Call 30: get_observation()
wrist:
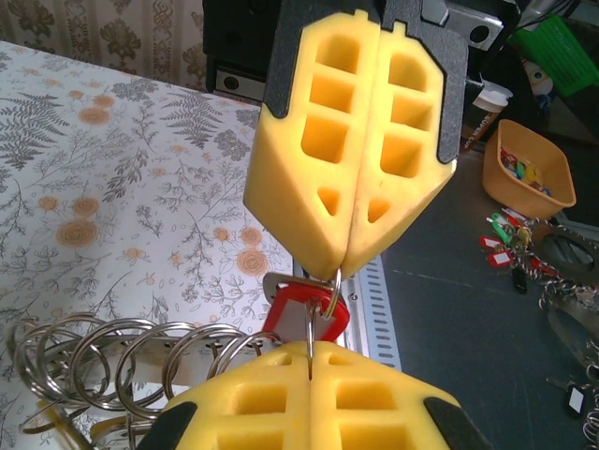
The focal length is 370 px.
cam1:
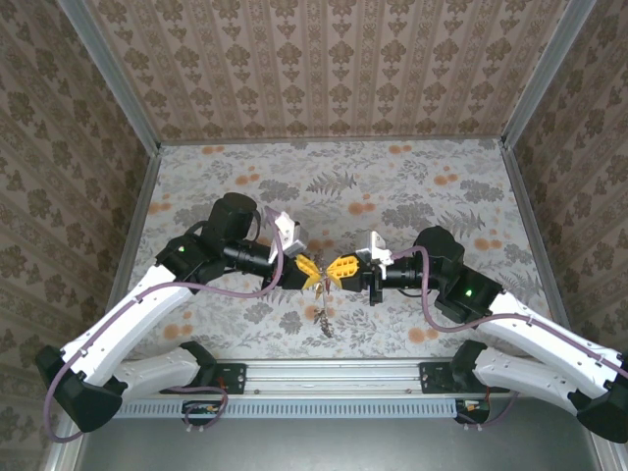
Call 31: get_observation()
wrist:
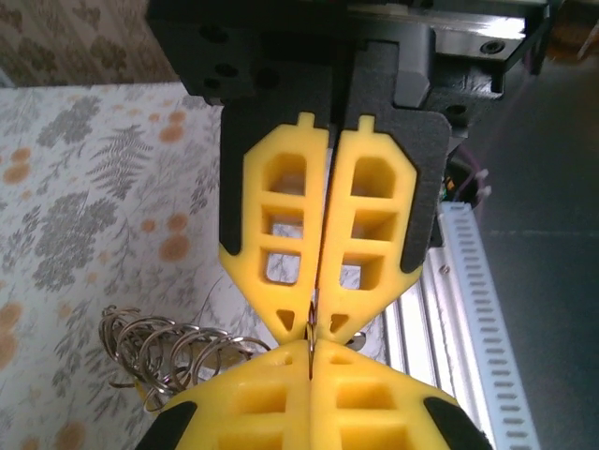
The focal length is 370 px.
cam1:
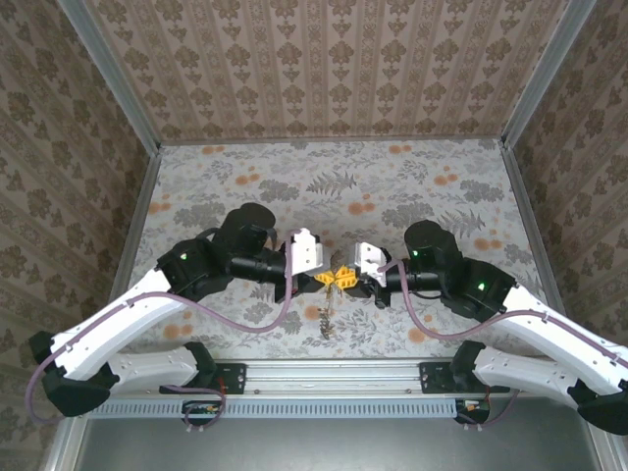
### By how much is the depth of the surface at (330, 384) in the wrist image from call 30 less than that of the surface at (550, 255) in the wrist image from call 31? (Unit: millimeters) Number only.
368

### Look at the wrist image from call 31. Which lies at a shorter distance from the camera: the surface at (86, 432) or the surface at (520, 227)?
surface at (86, 432)

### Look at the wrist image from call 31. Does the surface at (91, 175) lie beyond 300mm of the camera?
Yep.

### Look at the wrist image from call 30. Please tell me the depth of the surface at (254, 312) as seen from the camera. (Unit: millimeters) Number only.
415

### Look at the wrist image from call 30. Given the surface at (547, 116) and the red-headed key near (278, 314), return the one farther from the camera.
surface at (547, 116)

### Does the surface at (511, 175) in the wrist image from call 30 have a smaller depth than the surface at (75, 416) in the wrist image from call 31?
Nope.

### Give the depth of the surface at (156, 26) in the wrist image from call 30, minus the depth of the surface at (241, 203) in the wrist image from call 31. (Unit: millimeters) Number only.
536

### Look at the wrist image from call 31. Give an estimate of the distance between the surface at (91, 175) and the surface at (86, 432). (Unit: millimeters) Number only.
352

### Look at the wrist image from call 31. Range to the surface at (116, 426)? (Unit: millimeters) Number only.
357

